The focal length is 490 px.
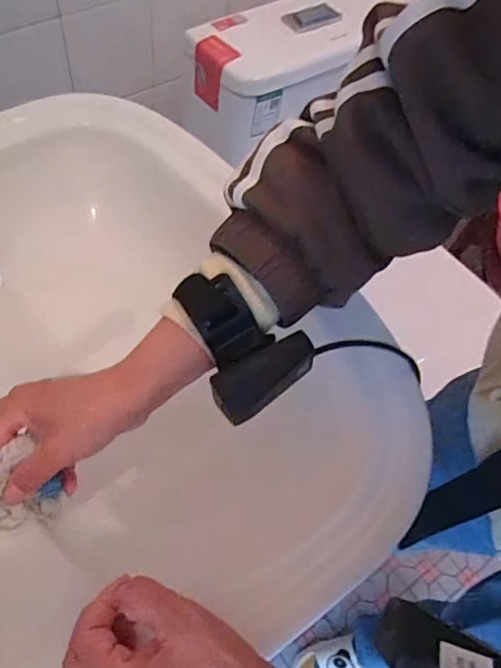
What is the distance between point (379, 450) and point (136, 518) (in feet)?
0.666

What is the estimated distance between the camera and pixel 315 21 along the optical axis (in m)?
0.799

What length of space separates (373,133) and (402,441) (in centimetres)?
20.8

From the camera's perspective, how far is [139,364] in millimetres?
310

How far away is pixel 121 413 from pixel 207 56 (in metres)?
0.627

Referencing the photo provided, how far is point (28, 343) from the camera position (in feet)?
1.672

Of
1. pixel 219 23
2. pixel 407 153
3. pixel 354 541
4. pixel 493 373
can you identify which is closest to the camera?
pixel 407 153

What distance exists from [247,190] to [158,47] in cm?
64.6

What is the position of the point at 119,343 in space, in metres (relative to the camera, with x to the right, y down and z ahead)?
(-0.149, 0.012, 0.537)

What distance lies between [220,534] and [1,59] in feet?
2.218

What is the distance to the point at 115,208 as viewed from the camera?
1.696 feet

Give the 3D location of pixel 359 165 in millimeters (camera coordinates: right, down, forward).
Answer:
(59, -95, 295)

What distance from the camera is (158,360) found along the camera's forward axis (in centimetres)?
31.0

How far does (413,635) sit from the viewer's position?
24.9 centimetres

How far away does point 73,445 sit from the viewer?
29.6cm

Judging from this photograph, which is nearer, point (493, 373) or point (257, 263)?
point (257, 263)

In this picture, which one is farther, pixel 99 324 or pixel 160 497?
pixel 99 324

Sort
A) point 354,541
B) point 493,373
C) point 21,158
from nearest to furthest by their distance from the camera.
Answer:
point 354,541
point 493,373
point 21,158

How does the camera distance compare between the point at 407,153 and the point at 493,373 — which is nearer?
the point at 407,153

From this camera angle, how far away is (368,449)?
370 millimetres

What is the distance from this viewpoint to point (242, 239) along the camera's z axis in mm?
314

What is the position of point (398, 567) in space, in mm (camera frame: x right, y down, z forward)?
(95, 155, 334)

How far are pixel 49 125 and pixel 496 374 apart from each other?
0.486m
